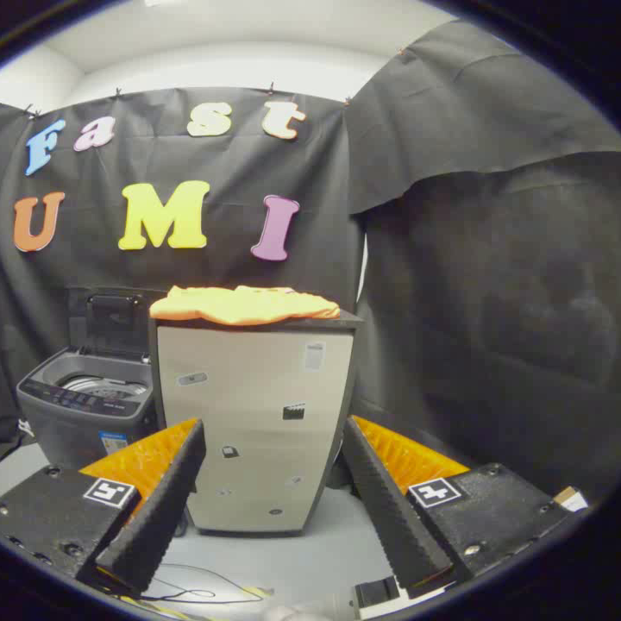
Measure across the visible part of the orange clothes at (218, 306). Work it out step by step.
True size ≈ 34.1 cm
Edges: (151, 306), (338, 306)
Size in the image = 338 - 151 = 187 px
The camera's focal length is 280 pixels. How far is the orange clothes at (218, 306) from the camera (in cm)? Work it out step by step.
Distance = focal length × true size / size in the image = 280 × 34.1 / 187 = 51.1 cm
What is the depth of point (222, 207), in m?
0.983
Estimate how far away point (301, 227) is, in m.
1.039
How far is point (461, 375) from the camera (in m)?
0.558
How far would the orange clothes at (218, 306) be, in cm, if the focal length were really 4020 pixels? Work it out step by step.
Distance = focal length × true size / size in the image = 4020 × 34.1 / 187 = 733.1 cm
